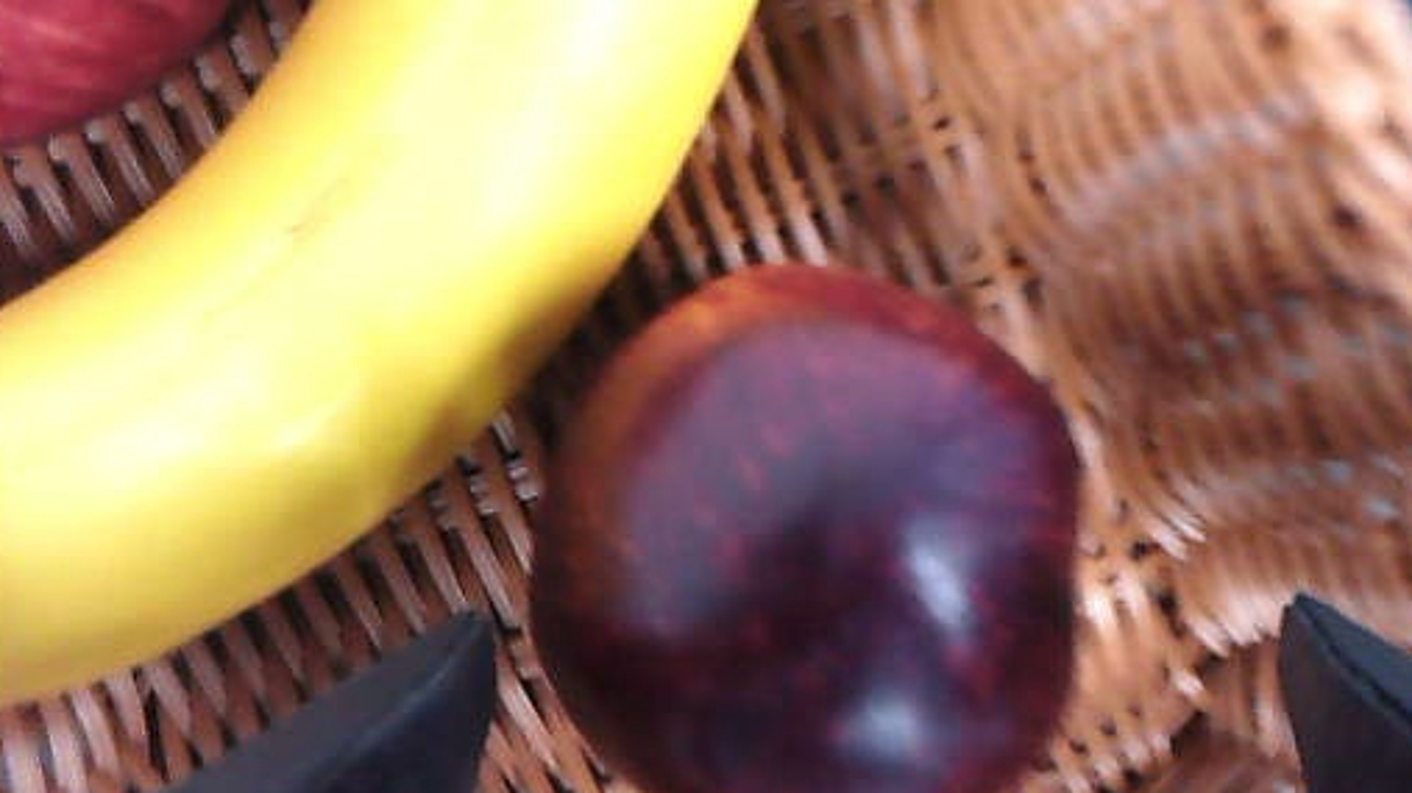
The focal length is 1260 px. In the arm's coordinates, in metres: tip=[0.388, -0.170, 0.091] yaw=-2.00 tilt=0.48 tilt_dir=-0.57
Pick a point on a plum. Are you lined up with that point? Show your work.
Plum: pixel (811, 546)
Spot straight below the gripper: (903, 639)
Gap right in the image ≈ -0.009 m
Gap up in the image ≈ 0.010 m
Image right, in the arm's axes = (cos(yaw), sin(yaw)) = (cos(-2.00), sin(-2.00)) = (-0.416, -0.909)
Image up, in the arm's axes = (-sin(yaw), cos(yaw)) = (0.909, -0.416)
Move = gap right * image right + gap up * image up = -0.009 * (-0.416, -0.909) + 0.010 * (0.909, -0.416) = (0.013, 0.004) m
New position = tip + move = (0.388, -0.170) + (0.013, 0.004) = (0.401, -0.166) m
Length of the move = sqrt(0.013^2 + 0.004^2) = 0.014 m
Lined up (within 0.02 m)? 0.014 < 0.02, so yes
